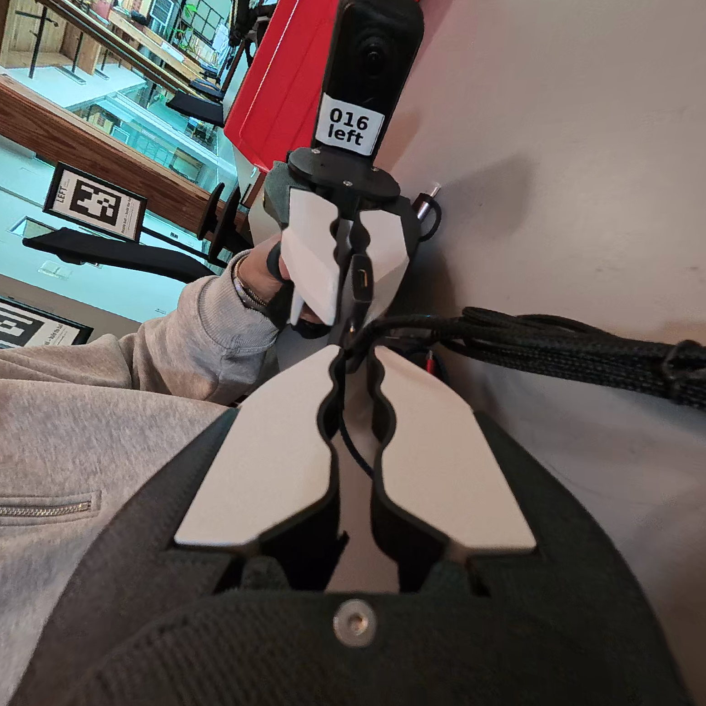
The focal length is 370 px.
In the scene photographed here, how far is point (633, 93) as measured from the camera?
16.5 centimetres

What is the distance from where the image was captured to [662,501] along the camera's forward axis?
107 mm

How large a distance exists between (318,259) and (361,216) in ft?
0.169

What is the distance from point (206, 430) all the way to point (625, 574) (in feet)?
0.290

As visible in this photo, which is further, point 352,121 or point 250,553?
point 352,121

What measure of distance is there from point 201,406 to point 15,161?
6.688 metres

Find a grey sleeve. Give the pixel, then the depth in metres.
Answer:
(205, 335), 0.358 metres

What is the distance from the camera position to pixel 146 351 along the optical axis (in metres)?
0.411

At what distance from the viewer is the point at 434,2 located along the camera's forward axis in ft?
1.220

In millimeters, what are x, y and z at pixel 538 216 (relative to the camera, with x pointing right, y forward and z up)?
(91, 182, 67)

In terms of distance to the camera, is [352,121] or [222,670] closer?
[222,670]

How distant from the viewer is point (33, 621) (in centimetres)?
20.3

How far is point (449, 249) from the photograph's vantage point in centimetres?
22.6

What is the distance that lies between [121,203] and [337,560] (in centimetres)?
182.4

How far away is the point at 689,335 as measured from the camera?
11.7 cm

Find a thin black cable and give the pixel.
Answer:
(351, 446)

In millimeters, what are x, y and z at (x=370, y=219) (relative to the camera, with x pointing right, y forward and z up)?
(9, 207, 74)

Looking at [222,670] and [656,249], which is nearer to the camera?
[222,670]

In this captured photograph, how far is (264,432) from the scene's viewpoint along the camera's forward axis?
88 mm

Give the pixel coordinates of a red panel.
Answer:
(323, 29)
